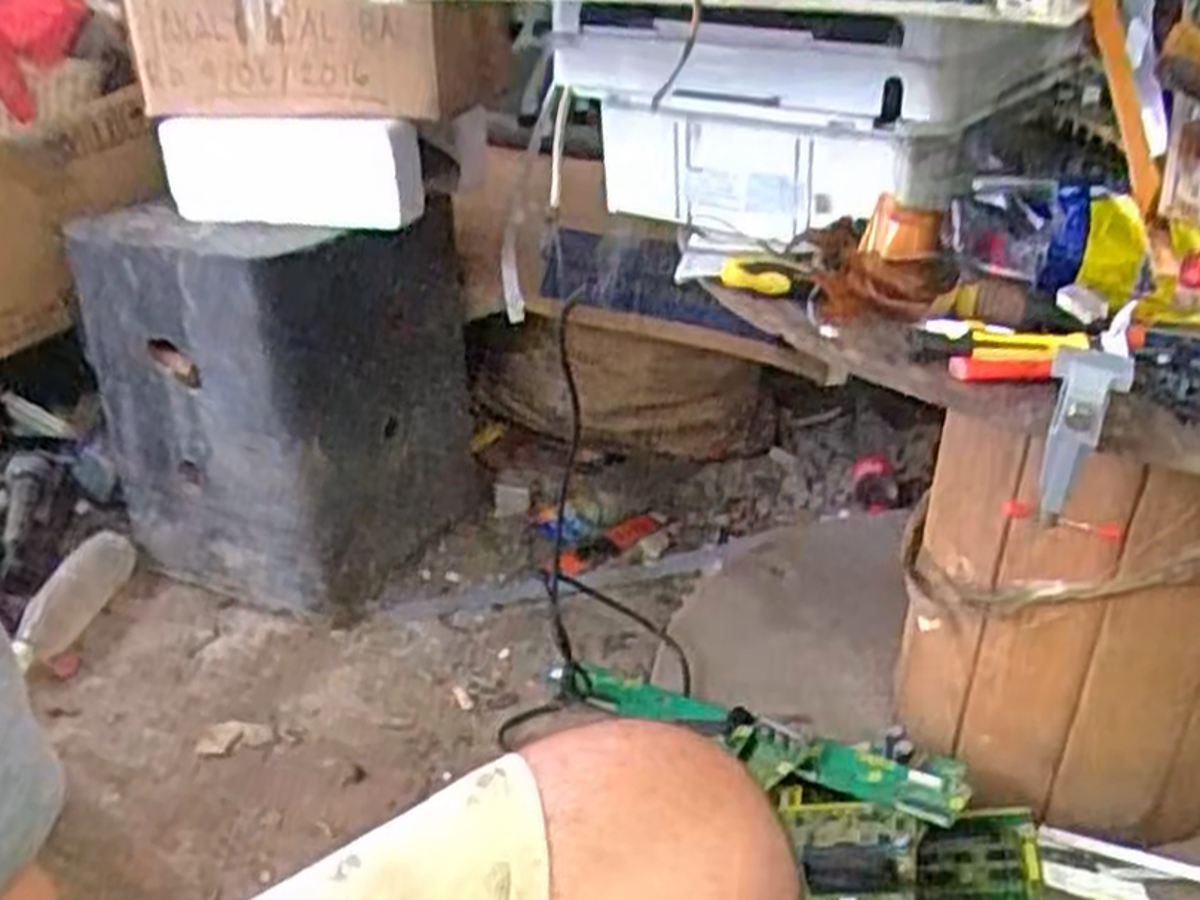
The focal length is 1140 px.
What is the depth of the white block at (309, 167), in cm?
111.8
